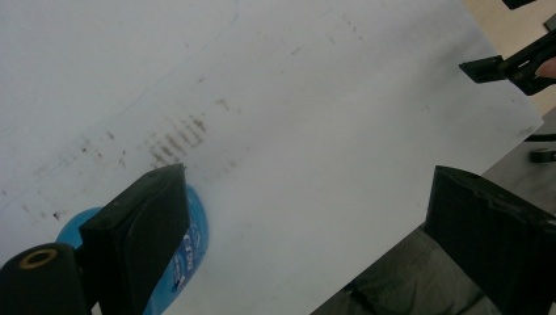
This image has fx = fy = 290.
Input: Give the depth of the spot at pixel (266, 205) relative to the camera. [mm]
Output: 312 millimeters
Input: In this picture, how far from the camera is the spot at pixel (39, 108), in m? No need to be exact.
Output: 0.30 meters
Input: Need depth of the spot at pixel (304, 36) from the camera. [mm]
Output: 308 millimeters
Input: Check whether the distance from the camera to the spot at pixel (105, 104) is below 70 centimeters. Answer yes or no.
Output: yes
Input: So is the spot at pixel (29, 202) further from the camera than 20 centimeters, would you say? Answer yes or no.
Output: yes
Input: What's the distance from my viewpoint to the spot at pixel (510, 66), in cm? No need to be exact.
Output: 23 centimeters
